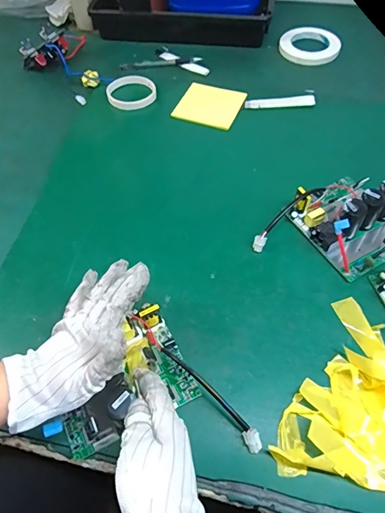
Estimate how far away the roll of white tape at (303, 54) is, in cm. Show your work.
Edge pixels: (278, 46), (341, 46)
Physical span ≈ 12.9 cm
Span in pixels = 341 - 278 = 63 px
Focal length ≈ 390 px
Depth = focal length · physical span / span in pixels = 390 · 12.9 / 63 = 79.9 cm
